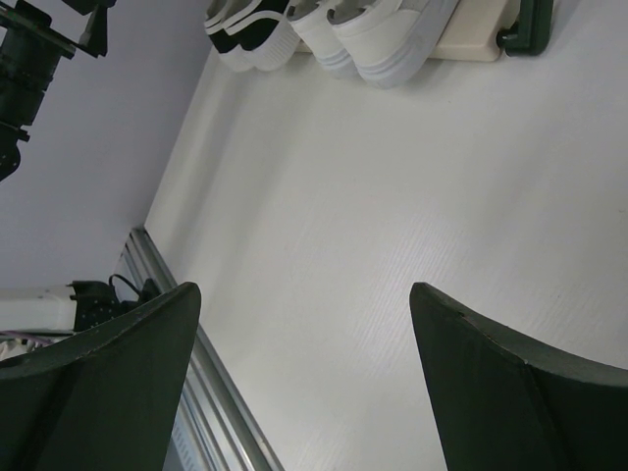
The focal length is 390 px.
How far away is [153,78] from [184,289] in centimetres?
80.6

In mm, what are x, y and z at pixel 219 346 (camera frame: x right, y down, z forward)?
(-136, 155, 552)

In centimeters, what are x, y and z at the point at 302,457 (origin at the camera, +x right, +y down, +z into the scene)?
(-1.2, 22.8, 39.8)

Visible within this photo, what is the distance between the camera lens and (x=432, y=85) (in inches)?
14.52

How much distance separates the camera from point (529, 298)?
273mm

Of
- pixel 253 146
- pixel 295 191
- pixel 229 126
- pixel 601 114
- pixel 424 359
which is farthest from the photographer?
pixel 229 126

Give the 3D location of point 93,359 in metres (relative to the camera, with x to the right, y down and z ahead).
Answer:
(-0.045, 0.024, 0.077)

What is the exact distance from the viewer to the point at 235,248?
1.866ft

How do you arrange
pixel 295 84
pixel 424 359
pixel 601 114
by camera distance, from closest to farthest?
pixel 424 359 → pixel 601 114 → pixel 295 84

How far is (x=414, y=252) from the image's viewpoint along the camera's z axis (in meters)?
0.349

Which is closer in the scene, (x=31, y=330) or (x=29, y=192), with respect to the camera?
(x=31, y=330)

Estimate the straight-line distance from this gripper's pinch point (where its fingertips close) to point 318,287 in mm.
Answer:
282

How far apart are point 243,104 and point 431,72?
1.158 ft

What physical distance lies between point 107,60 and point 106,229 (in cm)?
36.6

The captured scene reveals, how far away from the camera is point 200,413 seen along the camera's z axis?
1.810 ft

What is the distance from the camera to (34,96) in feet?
1.545

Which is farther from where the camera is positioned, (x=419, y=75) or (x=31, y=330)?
(x=31, y=330)

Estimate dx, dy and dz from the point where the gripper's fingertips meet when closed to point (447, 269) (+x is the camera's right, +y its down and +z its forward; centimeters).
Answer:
(11.7, 0.5, 17.4)

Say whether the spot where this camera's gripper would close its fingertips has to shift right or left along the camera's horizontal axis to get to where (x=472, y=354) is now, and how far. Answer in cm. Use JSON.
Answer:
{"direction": "right", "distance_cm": 4.3}

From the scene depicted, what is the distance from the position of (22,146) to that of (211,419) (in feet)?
2.069

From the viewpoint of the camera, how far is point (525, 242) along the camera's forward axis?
0.926 feet

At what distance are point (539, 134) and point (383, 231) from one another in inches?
6.06

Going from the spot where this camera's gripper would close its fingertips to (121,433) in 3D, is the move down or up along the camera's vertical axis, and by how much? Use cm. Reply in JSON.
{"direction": "down", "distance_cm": 2.5}

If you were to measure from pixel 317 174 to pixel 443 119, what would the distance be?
164mm

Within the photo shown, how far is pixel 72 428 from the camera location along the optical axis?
69 mm

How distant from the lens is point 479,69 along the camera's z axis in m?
0.336

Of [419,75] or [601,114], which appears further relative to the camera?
[419,75]
